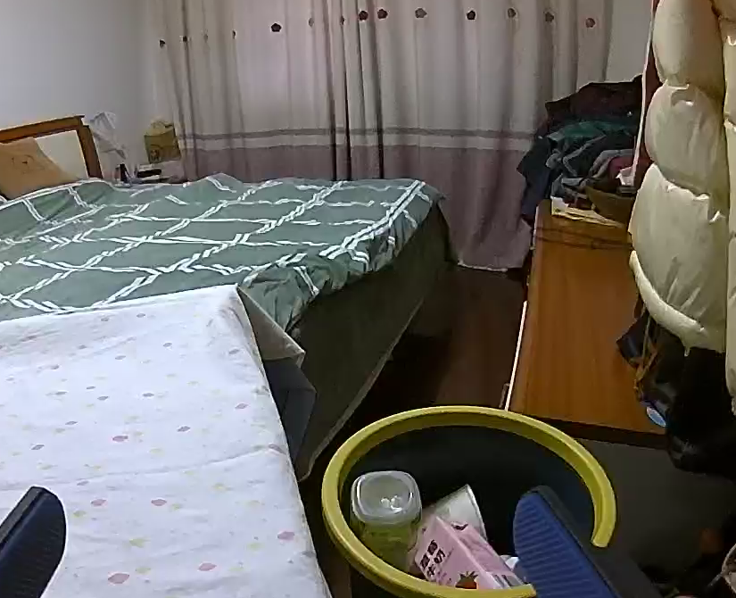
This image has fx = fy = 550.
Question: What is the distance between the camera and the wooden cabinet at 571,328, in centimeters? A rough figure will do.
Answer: Around 99 centimeters.

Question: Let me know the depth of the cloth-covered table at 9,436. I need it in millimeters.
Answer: Around 371 millimeters.

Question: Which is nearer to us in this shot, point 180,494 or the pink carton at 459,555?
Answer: Point 180,494.

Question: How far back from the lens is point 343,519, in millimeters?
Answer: Around 368 millimeters.

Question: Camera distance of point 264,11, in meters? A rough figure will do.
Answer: Around 3.01 meters.

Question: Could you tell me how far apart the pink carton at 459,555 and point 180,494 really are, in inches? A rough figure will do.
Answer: Around 8 inches.

